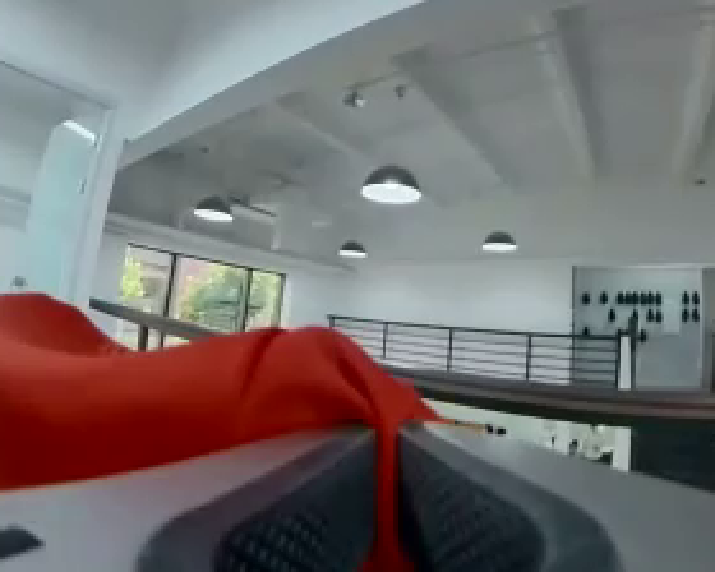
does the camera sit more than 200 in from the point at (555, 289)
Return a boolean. true
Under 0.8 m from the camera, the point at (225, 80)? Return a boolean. false
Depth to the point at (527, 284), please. ~6499 mm
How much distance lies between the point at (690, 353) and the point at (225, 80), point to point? ~8371 mm
